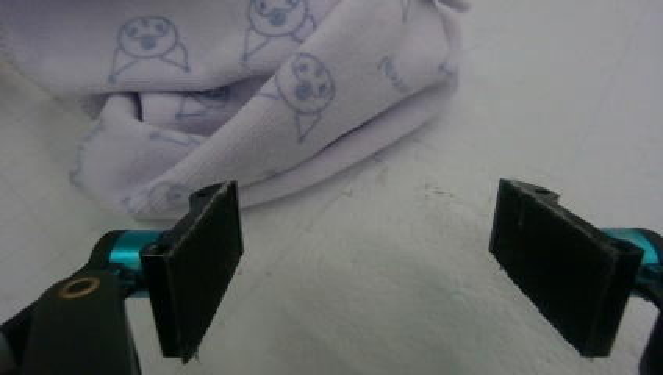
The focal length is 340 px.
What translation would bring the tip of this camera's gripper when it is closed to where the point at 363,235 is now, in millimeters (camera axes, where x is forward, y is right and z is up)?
(25, 4, -13)

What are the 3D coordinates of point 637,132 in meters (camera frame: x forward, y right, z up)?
(0.157, 0.142, 0.026)

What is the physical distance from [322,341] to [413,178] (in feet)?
0.256

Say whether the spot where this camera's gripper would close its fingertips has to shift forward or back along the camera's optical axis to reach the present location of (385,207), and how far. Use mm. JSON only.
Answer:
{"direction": "forward", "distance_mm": 32}

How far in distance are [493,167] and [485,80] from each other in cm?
6.4

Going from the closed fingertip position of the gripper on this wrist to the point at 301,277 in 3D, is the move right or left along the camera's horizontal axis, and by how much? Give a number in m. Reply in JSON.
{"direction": "left", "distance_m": 0.020}

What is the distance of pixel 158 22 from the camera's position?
0.131 metres

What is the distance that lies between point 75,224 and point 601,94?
0.866ft

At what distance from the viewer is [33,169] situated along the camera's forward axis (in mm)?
177

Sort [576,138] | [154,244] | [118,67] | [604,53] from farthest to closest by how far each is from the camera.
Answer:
[604,53] > [576,138] > [118,67] > [154,244]

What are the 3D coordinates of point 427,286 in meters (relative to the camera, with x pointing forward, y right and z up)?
(0.122, 0.035, -0.036)

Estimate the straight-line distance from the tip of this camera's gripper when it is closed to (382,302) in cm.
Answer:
3.6

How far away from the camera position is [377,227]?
13.9 cm

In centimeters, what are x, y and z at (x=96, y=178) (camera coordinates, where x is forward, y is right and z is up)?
(13.0, -9.1, 0.3)

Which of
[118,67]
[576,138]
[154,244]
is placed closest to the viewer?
[154,244]

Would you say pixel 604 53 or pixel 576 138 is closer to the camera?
pixel 576 138

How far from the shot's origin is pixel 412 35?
0.140 meters

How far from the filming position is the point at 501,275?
0.122 metres

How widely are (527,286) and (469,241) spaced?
1.84 inches

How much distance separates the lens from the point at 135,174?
0.430 feet

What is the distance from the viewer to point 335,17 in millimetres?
123

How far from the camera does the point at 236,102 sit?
5.61 inches

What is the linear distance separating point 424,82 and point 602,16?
0.162 meters

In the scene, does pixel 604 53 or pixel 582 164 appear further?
pixel 604 53

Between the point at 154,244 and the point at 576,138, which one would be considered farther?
the point at 576,138

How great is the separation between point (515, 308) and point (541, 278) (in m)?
0.043

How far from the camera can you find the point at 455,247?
131mm
